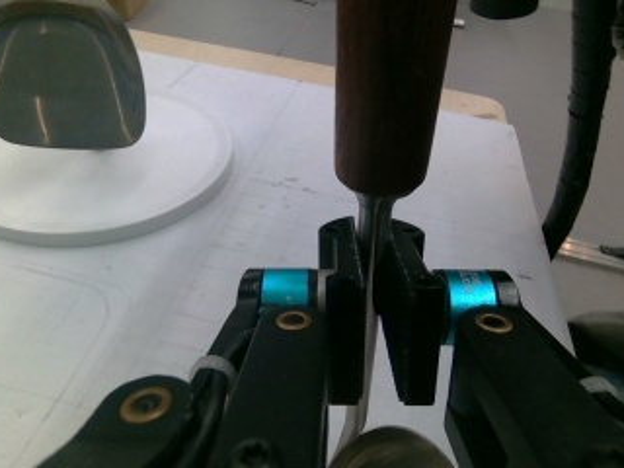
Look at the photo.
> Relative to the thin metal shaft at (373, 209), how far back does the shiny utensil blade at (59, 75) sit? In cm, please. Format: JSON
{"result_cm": 14.6}
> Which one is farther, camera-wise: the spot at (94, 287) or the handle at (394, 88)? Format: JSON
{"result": "spot at (94, 287)"}
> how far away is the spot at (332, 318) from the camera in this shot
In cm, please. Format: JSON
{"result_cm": 7.9}
